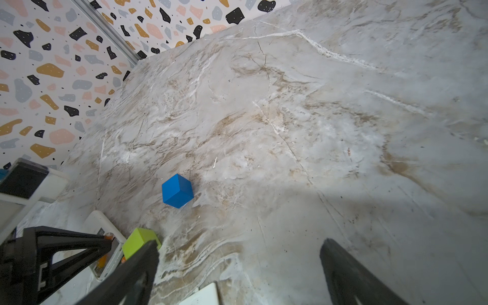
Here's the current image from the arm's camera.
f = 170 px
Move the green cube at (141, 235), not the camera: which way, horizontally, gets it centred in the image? right
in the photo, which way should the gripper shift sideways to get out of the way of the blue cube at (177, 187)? right
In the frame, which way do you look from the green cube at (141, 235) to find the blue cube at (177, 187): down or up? up
